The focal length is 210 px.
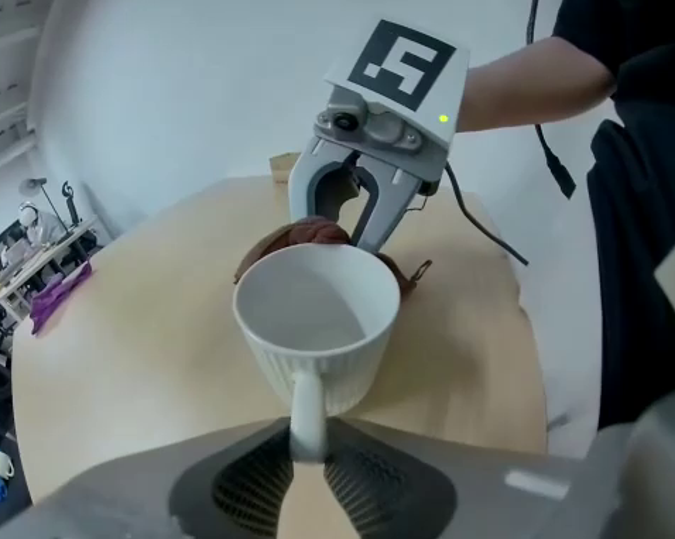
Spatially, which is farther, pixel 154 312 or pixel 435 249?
pixel 435 249

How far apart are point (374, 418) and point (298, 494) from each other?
7.9cm

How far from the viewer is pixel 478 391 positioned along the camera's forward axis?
0.158m

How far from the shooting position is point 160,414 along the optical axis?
4.59 inches

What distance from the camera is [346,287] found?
0.149 m

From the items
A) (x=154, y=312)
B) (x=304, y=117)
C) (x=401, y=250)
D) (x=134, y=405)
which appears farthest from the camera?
(x=304, y=117)

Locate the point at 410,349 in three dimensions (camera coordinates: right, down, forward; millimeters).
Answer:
(72, 74, 194)

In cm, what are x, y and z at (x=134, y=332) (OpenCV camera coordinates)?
(-24.5, 6.8, 18.0)

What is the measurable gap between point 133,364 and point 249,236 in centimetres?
28.0

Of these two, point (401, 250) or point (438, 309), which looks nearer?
point (438, 309)

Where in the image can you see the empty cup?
(317, 315)

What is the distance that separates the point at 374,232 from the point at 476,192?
63.1 centimetres

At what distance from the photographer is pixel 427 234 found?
0.384 metres

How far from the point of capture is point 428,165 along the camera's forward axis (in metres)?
0.148

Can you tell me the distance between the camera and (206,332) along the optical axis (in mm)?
194

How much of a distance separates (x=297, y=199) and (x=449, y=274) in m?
0.233

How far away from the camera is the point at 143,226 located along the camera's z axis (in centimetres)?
45.1

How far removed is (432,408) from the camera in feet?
0.482
